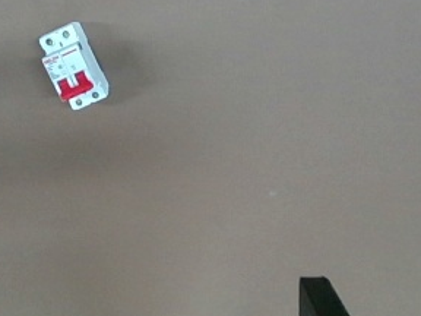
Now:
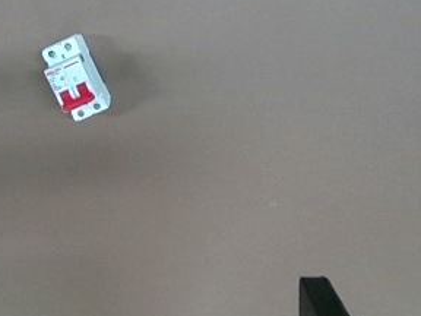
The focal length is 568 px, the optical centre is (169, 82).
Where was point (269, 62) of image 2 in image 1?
[270, 50]
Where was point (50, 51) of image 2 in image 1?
[47, 39]
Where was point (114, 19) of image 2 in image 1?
[113, 7]
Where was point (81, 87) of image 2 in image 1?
[79, 75]
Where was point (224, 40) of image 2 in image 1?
[224, 28]
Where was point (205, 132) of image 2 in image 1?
[204, 121]
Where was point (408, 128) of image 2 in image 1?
[409, 117]
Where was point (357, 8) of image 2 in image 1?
out of view
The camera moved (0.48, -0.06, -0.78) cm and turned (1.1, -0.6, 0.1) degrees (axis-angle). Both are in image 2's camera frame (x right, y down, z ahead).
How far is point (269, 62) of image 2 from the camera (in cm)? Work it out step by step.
In image 1: (270, 50)
Lens distortion: small
Corrected for the turn = (270, 50) rotated by (-1.1, 0.6, -0.1) degrees = (276, 61)
Parallax in x = 276 - 269 = 7 px, too small to triangulate
Depth: about 58.3 cm
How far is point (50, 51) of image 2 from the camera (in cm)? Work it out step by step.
In image 1: (47, 39)
Lens distortion: small
Corrected for the turn = (47, 39) rotated by (-1.1, 0.6, -0.1) degrees = (53, 50)
Parallax in x = 53 - 50 = 3 px, too small to triangulate
Depth: about 54.3 cm
